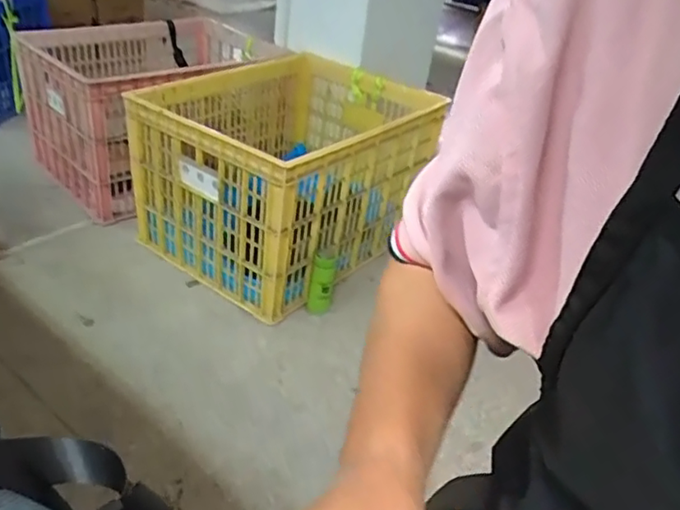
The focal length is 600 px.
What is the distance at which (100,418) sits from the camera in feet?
4.83

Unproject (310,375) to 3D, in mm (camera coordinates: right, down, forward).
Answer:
(-77, 308, 1522)

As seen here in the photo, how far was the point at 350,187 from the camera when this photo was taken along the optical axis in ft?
5.65

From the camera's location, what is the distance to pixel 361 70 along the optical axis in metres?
2.08

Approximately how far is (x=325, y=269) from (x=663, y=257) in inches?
59.00

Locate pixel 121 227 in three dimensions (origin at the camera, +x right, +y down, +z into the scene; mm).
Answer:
(-810, -102, 2157)

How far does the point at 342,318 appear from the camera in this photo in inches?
66.88

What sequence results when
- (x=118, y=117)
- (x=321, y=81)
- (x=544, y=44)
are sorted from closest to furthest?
(x=544, y=44) → (x=118, y=117) → (x=321, y=81)

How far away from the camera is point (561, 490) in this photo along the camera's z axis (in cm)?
28.9

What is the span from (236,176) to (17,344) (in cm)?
80.4

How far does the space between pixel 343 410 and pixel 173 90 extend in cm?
108.7

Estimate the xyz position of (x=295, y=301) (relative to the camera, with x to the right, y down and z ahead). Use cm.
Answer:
(-13.0, 13.5, 172.5)

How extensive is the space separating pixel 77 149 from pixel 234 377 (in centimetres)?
113.5

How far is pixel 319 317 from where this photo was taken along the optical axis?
5.923 feet

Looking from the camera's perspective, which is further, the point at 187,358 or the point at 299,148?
the point at 299,148

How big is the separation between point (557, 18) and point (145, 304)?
1628mm

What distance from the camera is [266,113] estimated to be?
2103mm

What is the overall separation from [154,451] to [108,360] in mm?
322

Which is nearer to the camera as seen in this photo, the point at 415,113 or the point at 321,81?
the point at 415,113

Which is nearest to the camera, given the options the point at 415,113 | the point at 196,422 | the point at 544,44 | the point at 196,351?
the point at 544,44

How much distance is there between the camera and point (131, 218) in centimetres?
223.9

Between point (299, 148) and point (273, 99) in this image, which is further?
point (299, 148)

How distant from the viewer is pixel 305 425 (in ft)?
4.74
